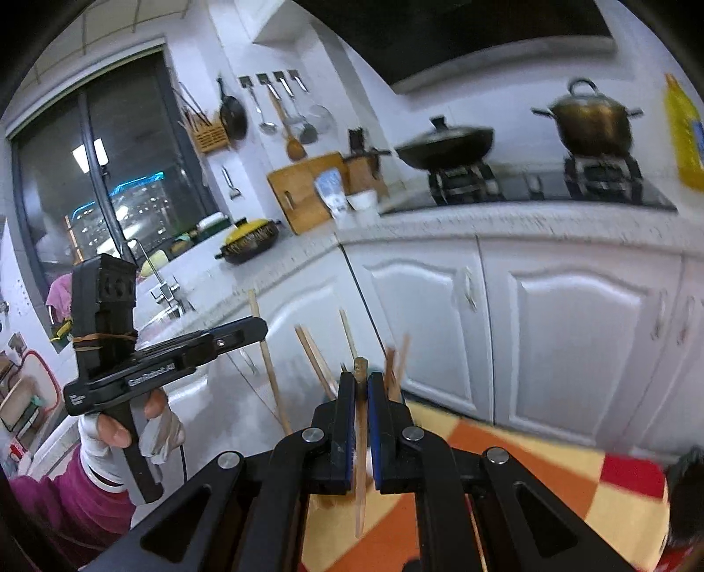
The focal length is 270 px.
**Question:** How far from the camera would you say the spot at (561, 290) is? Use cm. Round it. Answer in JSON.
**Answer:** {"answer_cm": 42}

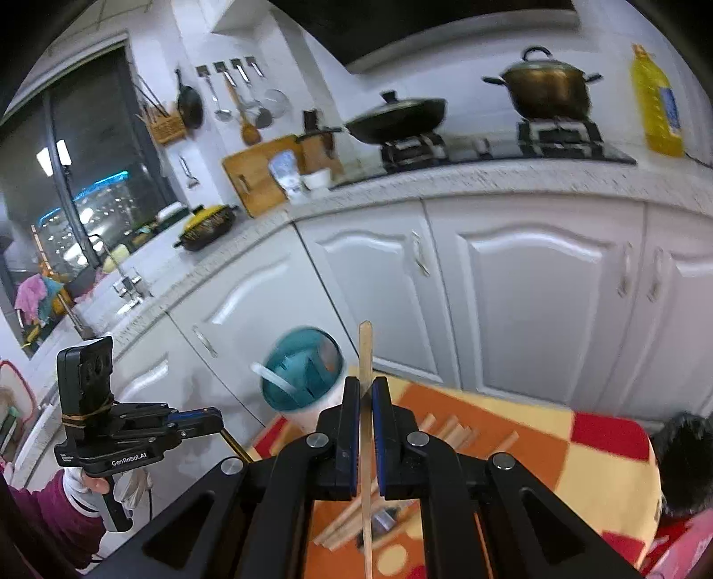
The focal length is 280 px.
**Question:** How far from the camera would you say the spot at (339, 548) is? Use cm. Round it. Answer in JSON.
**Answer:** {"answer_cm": 24}

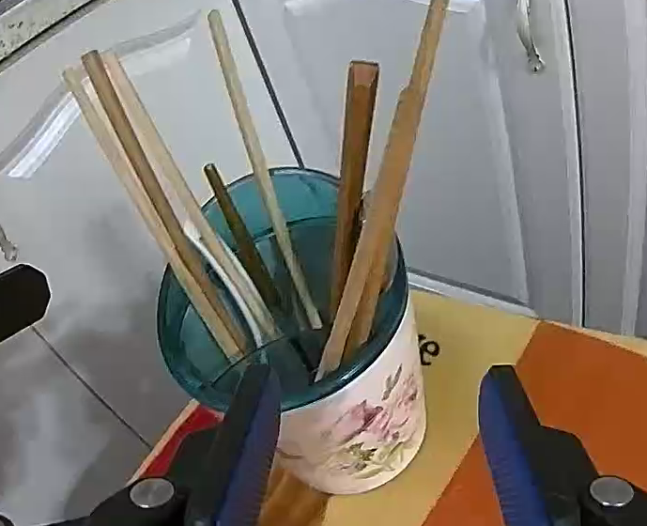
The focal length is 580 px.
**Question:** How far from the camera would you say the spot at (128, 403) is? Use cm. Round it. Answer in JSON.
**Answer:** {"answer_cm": 77}

